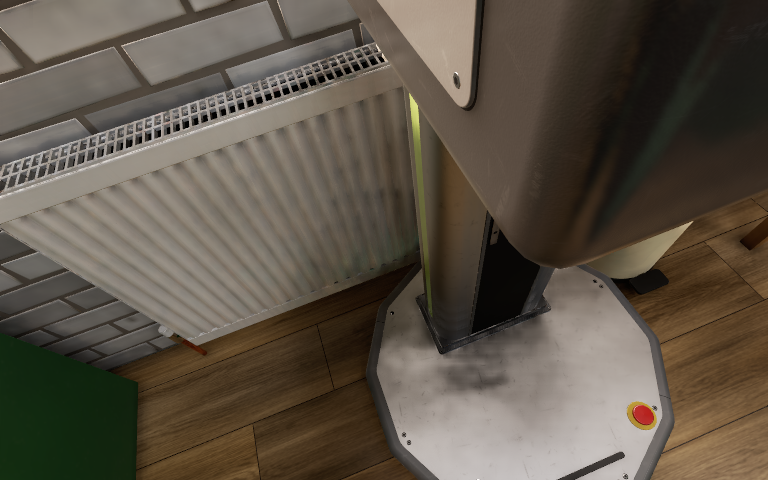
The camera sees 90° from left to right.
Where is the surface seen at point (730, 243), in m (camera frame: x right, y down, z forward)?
(1.005, 0.010, 1.116)

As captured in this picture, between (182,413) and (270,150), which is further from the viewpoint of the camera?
(182,413)

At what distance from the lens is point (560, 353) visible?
0.767 meters

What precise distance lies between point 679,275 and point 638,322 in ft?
1.456

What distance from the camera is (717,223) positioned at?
3.792 ft

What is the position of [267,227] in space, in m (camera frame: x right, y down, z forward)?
(-0.233, -0.025, 0.770)

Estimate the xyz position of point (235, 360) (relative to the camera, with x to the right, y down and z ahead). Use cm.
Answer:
(-43.4, 35.2, 112.5)

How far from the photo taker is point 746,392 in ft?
2.983

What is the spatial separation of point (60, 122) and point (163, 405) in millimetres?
822

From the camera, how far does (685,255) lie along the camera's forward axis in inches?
43.87

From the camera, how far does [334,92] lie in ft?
1.913

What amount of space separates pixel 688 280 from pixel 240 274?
1.188 meters

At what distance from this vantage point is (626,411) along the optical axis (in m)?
0.698

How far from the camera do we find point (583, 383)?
0.732 m

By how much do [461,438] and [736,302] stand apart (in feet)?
2.881

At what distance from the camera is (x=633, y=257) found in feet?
3.220

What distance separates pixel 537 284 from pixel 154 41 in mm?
716

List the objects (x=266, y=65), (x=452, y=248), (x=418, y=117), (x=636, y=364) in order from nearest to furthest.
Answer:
(x=418, y=117), (x=452, y=248), (x=266, y=65), (x=636, y=364)

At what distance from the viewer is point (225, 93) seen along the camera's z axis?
0.593 meters

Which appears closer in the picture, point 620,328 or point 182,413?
point 620,328

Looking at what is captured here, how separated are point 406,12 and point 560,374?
2.600 feet

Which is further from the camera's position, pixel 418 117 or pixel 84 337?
pixel 84 337

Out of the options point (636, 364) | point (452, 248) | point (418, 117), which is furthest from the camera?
point (636, 364)
